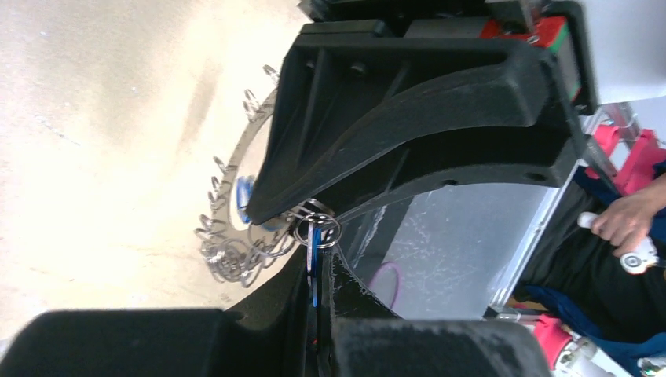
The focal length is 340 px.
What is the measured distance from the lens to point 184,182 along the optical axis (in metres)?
0.30

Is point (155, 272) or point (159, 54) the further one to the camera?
point (155, 272)

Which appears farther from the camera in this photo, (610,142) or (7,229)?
(610,142)

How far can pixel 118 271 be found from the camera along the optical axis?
0.969ft

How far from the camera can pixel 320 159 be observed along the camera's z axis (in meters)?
0.12

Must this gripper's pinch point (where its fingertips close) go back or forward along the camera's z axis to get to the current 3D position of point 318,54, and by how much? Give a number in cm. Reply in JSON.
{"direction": "back", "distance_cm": 1.9}

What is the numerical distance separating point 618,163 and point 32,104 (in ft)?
3.60

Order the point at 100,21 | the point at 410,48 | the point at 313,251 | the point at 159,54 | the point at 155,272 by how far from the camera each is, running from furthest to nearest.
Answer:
1. the point at 155,272
2. the point at 159,54
3. the point at 100,21
4. the point at 313,251
5. the point at 410,48

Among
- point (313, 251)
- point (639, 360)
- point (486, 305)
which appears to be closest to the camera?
point (313, 251)

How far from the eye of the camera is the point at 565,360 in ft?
2.90

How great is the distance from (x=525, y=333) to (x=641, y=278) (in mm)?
1182

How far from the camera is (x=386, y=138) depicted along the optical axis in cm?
10.6

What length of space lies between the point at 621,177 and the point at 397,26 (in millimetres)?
1023

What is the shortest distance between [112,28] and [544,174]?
0.932 ft

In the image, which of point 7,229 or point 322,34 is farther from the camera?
point 7,229

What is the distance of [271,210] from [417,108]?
0.08 meters

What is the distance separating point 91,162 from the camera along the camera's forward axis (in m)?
0.26

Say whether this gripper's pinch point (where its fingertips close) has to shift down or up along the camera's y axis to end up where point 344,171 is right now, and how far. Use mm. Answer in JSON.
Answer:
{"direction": "up", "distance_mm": 31}

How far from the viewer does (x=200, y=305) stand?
353 millimetres

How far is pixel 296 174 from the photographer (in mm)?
136

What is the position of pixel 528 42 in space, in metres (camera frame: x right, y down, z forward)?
(0.044, -0.035, 0.078)

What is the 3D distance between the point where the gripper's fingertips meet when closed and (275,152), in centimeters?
4.6

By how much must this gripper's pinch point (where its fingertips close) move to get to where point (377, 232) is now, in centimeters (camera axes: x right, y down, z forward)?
(6.1, 3.2, 31.0)

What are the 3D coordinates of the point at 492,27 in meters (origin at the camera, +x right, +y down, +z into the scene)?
(0.040, -0.042, 0.086)

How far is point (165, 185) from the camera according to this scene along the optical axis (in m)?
0.29

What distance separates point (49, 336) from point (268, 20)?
31.2 centimetres

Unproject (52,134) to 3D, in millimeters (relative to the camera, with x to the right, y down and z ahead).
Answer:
(-205, -41, 239)
